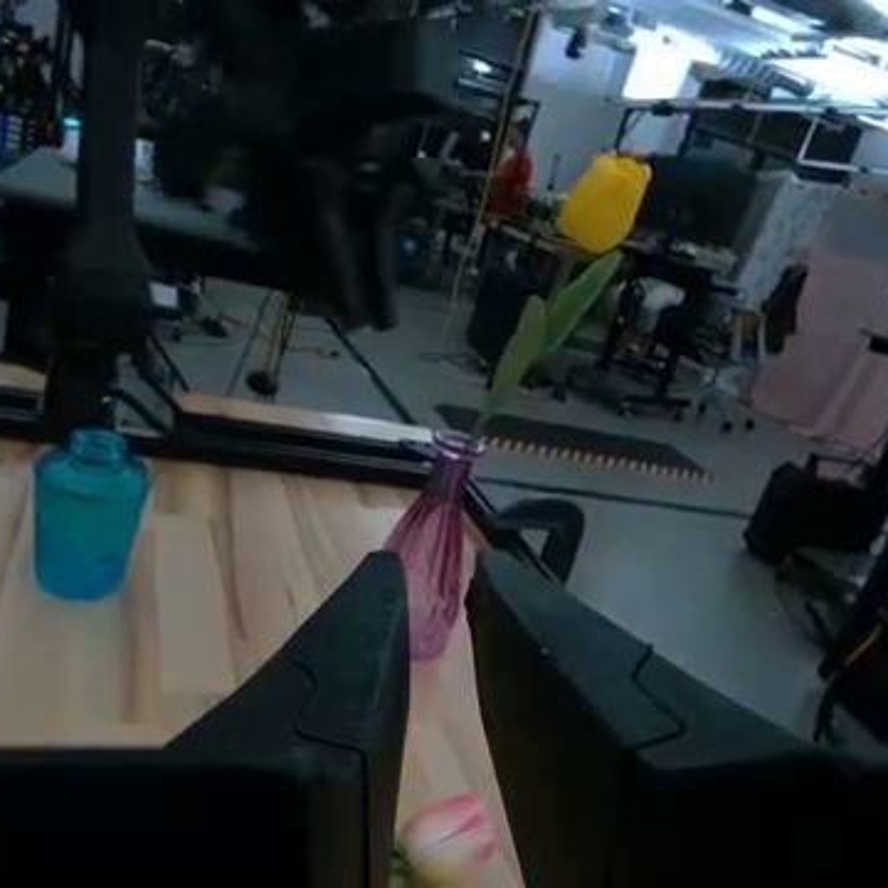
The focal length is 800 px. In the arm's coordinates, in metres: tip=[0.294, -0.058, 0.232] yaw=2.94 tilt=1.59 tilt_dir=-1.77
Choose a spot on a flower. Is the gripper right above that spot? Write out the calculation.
Flower: at (445, 842)
Where the gripper would land: below the image
Offset right in the image ≈ 0.086 m
Offset up in the image ≈ 0.201 m
Image right, in the arm's axes = (cos(yaw), sin(yaw)) = (cos(2.94), sin(2.94)) = (-0.980, 0.200)
Image up, in the arm's axes = (-sin(yaw), cos(yaw)) = (-0.200, -0.980)
Move = offset right × image right + offset up × image up = 0.086 × (-0.980, 0.200) + 0.201 × (-0.200, -0.980) = (-0.124, -0.180) m
New position = tip + move = (0.294, -0.058) + (-0.124, -0.180) = (0.170, -0.238) m
Length of the move = √((-0.124)² + (-0.180)²) = 0.219 m
Lined up (within 0.02 m)? 0.219 ≥ 0.02, so no
